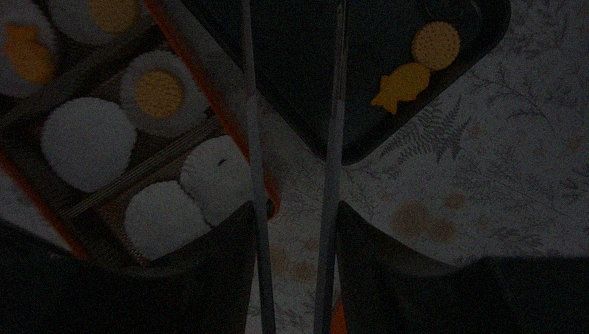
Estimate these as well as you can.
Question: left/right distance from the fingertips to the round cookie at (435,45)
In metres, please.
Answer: Right 0.141 meters.

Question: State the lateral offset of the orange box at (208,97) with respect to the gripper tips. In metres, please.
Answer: Left 0.077 meters.

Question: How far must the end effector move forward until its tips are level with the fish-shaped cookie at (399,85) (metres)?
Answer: 0.181 meters.

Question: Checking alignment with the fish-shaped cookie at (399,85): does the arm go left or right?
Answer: Right.

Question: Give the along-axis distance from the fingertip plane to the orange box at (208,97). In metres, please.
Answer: 0.136 meters.

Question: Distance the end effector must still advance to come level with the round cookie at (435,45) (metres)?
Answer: 0.210 meters.

